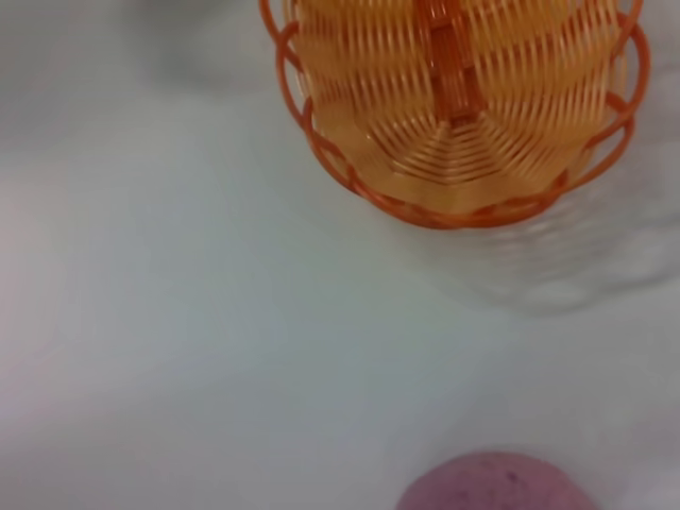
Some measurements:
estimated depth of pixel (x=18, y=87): 288 mm
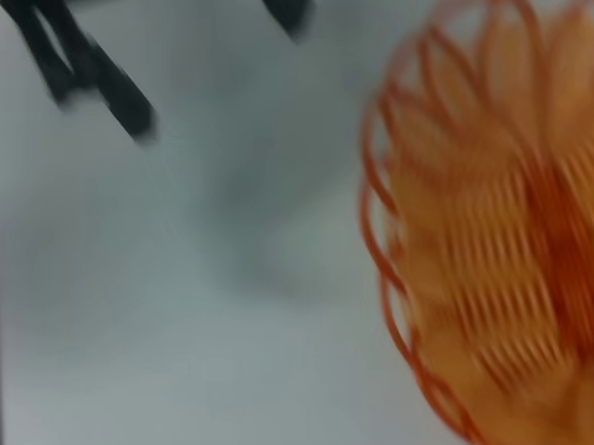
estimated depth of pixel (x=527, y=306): 300 mm
